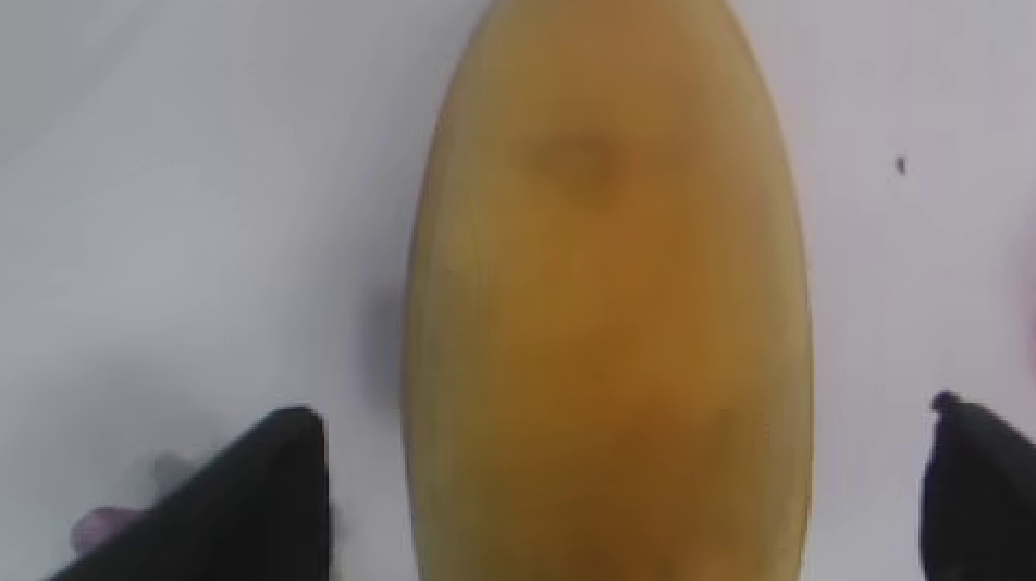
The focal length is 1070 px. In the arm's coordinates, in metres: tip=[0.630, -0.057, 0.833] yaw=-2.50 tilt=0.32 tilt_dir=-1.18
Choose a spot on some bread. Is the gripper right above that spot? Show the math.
Bread: at (608, 344)
Going straight down, the gripper lands at: (621, 458)
Offset right in the image ≈ -0.002 m
Offset up in the image ≈ 0.014 m
Image right, in the arm's axes = (cos(yaw), sin(yaw)) = (cos(-2.50), sin(-2.50)) = (-0.801, -0.598)
Image up, in the arm's axes = (-sin(yaw), cos(yaw)) = (0.598, -0.801)
Move = offset right × image right + offset up × image up = -0.002 × (-0.801, -0.598) + 0.014 × (0.598, -0.801) = (0.010, -0.010) m
Target = tip + move = (0.630, -0.057) + (0.010, -0.010) = (0.640, -0.067) m
Length of the move = √(0.010² + (-0.010)²) = 0.014 m
Lined up (within 0.02 m)? 0.014 < 0.02, so yes
